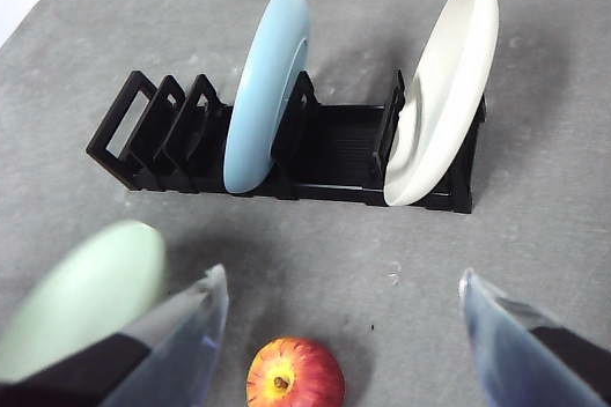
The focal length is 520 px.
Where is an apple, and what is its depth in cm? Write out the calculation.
Position in the image: (296, 385)
Endpoints: (247, 387), (345, 387)
Size in pixels = 345 - 247 = 98 px
Physical size ~ 7.3 cm
Distance = focal length * physical size / size in pixels = 520 * 7.3 / 98 = 38.7 cm
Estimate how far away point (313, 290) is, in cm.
47.5
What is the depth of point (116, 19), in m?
0.826
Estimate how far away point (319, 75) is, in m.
0.623
